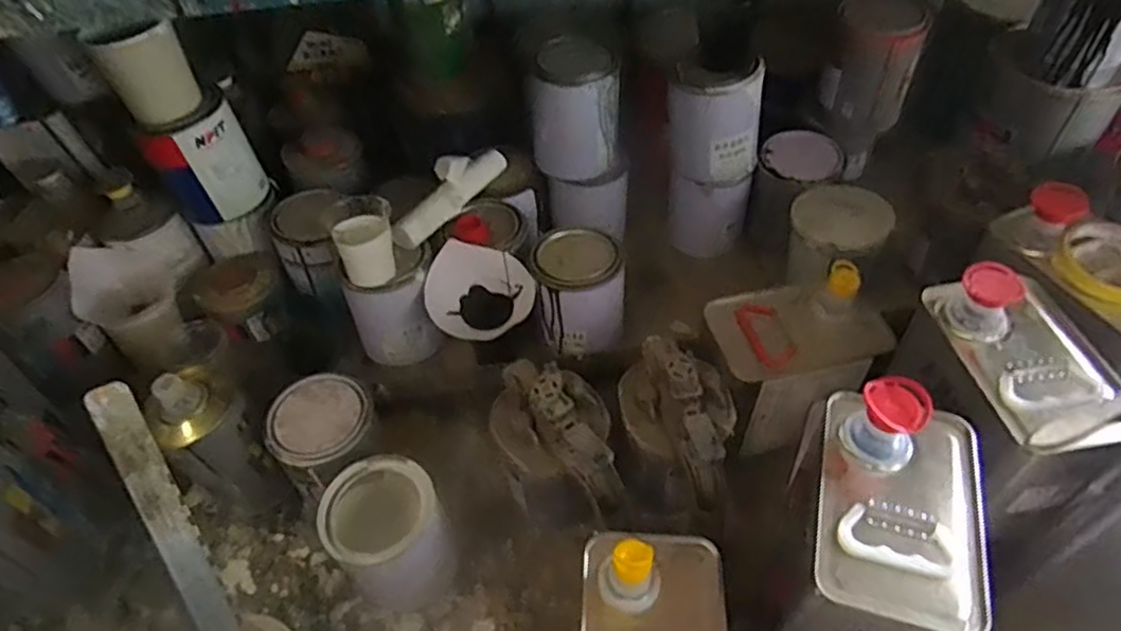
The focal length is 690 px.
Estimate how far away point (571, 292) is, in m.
0.757
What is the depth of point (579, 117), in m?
0.794
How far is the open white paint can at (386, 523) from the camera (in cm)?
68.4
